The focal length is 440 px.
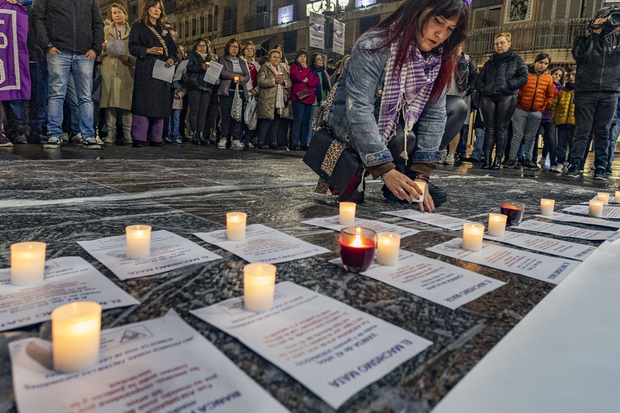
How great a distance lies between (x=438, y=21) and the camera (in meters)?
2.12

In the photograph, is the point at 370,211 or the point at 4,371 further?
the point at 370,211

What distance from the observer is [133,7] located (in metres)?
36.0

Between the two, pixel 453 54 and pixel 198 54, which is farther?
pixel 198 54

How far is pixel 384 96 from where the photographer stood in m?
2.38

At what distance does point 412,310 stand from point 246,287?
406 mm

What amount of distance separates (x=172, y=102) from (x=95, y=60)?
1295mm

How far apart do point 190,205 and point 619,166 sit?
9138 mm

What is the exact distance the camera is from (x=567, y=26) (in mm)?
15355

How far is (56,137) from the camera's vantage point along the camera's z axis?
187 inches

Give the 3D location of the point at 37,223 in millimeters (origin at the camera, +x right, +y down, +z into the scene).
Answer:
(-1067, 64, 1707)

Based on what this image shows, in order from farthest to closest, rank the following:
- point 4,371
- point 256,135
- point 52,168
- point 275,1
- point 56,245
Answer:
point 275,1, point 256,135, point 52,168, point 56,245, point 4,371

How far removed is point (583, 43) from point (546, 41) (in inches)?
507

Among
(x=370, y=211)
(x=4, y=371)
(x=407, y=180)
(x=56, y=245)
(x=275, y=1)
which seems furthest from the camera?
(x=275, y=1)

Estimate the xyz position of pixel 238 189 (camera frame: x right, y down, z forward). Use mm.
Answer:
(-468, -115, 2841)

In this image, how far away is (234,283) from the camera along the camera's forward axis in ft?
3.91

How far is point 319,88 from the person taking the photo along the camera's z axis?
7.98m

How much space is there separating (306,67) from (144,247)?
6.95 m

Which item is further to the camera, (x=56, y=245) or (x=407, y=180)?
(x=407, y=180)

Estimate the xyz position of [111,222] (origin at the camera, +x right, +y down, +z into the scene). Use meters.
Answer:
(-0.82, 0.06, 1.80)

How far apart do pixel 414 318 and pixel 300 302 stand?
0.27 m

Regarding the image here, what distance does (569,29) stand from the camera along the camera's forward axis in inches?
606

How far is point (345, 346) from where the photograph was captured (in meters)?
0.86
